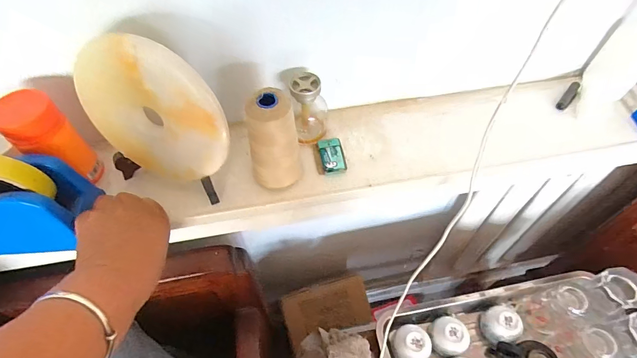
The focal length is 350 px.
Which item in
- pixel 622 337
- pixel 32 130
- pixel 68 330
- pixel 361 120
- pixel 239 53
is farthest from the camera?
pixel 622 337

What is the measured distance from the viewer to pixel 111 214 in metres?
0.316

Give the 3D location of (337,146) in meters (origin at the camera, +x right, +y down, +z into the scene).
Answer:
(0.023, -0.039, 0.433)

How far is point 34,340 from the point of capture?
21.2 cm

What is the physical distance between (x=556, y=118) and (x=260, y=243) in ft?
1.801

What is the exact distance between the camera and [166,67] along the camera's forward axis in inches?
11.64

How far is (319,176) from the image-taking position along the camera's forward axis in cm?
41.5

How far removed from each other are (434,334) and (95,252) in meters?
0.517

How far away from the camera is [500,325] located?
1.940 feet

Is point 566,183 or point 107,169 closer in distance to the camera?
point 107,169

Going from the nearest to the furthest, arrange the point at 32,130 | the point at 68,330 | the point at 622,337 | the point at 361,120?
the point at 68,330, the point at 32,130, the point at 361,120, the point at 622,337

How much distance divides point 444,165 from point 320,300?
0.456 m

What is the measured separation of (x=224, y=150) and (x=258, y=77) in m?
0.116

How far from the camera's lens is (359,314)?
2.460 ft

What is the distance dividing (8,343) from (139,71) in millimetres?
212

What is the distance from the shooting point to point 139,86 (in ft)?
1.022

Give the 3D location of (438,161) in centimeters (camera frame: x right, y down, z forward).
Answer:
(14.2, -2.1, 42.0)

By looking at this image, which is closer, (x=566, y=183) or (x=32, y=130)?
(x=32, y=130)

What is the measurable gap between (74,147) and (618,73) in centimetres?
66.4

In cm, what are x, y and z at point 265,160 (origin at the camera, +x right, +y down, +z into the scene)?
(-5.5, -1.9, 37.3)

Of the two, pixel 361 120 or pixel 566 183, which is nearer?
pixel 361 120

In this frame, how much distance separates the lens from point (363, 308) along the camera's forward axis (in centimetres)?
75.3

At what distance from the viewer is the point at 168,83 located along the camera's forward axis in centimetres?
30.3
